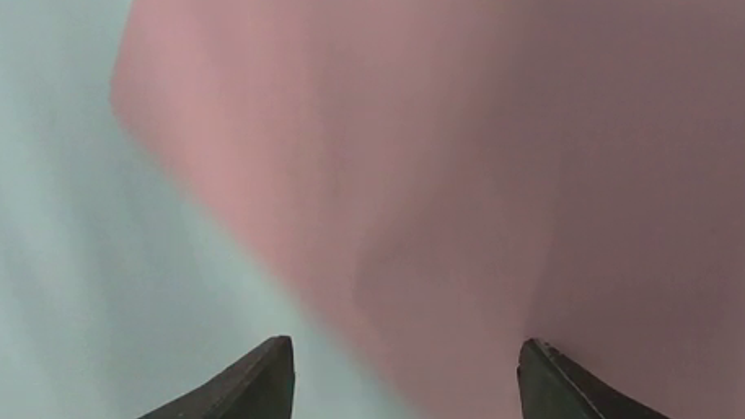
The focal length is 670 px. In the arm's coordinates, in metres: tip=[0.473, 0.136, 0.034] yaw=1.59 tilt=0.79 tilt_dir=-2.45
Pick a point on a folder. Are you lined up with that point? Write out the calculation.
Folder: at (584, 129)
Going straight down, the gripper lands at: (460, 311)
Gap right in the image ≈ 0.028 m
Gap up in the image ≈ 0.047 m
Image right, in the arm's axes = (cos(yaw), sin(yaw)) = (cos(1.59), sin(1.59)) = (-0.019, 1.000)
Image up, in the arm's axes = (-sin(yaw), cos(yaw)) = (-1.000, -0.019)
Move = gap right · image right + gap up · image up = 0.028 · (-0.019, 1.000) + 0.047 · (-1.000, -0.019) = (-0.048, 0.027) m
New position = tip + move = (0.473, 0.136) + (-0.048, 0.027) = (0.425, 0.163) m
Length of the move = √((-0.048)² + 0.027²) = 0.055 m
Lined up (within 0.02 m)? 0.055 ≥ 0.02, so no
